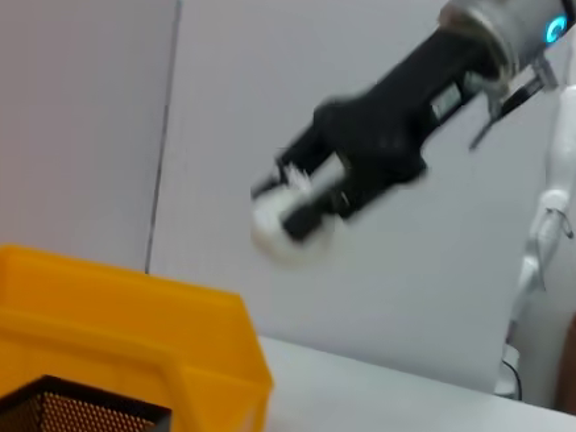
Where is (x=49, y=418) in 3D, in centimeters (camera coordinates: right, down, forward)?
(-12.0, 10.2, 40.3)

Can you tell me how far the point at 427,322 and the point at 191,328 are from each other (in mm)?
347

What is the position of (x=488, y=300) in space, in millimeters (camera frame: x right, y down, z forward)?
(206, 88, 821)

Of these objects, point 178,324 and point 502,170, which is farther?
point 502,170

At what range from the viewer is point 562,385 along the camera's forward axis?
2558 mm

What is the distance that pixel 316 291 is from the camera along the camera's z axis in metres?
0.870

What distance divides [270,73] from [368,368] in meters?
0.326

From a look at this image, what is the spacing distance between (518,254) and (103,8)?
46.0 centimetres

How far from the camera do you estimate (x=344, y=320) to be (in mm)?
864

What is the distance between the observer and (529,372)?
2753 mm

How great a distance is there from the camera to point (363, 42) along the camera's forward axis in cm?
82.3

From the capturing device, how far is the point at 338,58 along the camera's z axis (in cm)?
83.2

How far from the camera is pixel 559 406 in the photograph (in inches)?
101.35

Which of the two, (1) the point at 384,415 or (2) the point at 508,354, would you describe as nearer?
(1) the point at 384,415

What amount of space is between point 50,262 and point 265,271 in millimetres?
333

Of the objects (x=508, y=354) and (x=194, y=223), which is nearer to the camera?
(x=194, y=223)

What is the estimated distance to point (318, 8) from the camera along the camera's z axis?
831 mm

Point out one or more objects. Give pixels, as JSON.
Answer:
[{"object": "paper ball", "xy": [277, 221]}]
